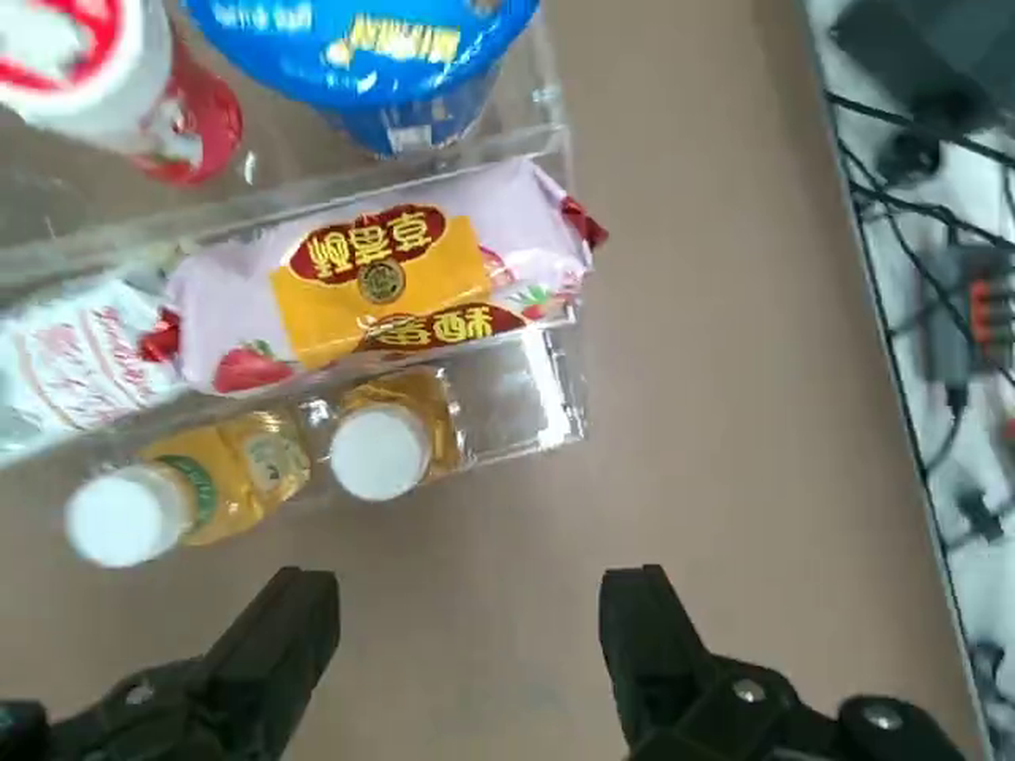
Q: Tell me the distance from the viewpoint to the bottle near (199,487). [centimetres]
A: 28.4 centimetres.
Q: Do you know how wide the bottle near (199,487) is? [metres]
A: 0.056 metres.
